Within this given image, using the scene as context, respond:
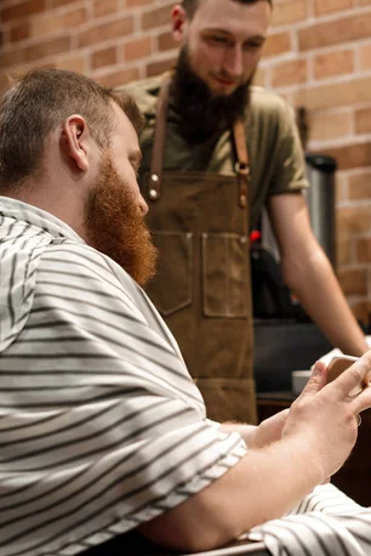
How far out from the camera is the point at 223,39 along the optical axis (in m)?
2.10

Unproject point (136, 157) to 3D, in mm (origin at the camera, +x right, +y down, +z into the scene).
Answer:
(-68, -168, 1305)

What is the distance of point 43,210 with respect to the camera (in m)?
1.16

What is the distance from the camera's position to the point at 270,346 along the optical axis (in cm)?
243

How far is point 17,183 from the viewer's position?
1.20m

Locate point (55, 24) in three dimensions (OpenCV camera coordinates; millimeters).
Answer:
(-533, -1033, 3826)

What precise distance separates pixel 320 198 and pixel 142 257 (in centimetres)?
154

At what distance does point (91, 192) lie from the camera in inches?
47.4

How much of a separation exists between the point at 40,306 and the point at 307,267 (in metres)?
1.31

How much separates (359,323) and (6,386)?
5.85 ft

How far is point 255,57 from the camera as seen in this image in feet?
7.06

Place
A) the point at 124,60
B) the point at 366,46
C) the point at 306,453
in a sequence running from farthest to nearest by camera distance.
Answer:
the point at 124,60 → the point at 366,46 → the point at 306,453

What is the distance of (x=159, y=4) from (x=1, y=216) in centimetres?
247

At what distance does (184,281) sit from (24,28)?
86.1 inches

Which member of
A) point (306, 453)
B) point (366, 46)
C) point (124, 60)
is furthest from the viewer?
point (124, 60)

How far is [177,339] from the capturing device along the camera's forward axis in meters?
2.15

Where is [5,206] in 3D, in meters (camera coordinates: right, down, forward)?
(-0.22, -0.09, 1.16)

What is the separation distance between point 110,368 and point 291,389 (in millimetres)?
1486

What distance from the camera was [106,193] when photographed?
1211mm

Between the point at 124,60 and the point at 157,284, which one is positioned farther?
the point at 124,60

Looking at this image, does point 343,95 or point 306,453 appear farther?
point 343,95

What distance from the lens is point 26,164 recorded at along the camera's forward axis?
47.0 inches
